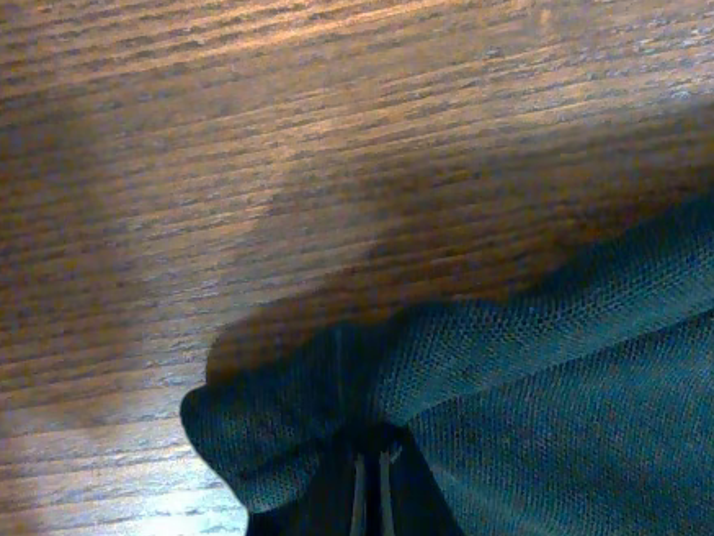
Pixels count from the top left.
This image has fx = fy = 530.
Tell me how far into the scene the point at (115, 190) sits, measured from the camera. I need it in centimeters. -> About 10.5 centimeters.
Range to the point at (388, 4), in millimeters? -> It's roughly 93 millimeters from the lens.
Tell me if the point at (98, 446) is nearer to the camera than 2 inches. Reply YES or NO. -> NO
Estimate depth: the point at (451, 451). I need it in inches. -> The point at (451, 451) sits about 4.1 inches away.
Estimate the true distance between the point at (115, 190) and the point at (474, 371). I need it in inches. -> It's about 3.1 inches.
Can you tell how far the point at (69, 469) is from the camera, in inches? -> 4.8 inches from the camera.
